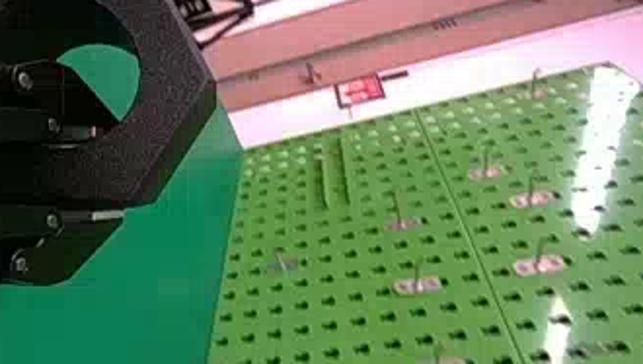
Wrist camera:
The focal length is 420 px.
Identify whichever of the spot at [556, 57] and the spot at [151, 240] lies farther from the camera.
Ranking the spot at [556, 57] and the spot at [151, 240] by depth, the farther comes out as the spot at [556, 57].
From the camera, how far is the small red-and-white panel @ [363, 88] (centimetres)?
From where the picture was taken, the small red-and-white panel @ [363, 88] is about 158 centimeters away.
What is the depth value of the spot at [338, 6] (centimetres)?
The spot at [338, 6] is at a depth of 235 centimeters.
Give the range difference of the spot at [589, 12] relative to the spot at [240, 213]. Answer in centimetres.
With the spot at [240, 213] set to zero depth, the spot at [589, 12] sits at 58 centimeters.
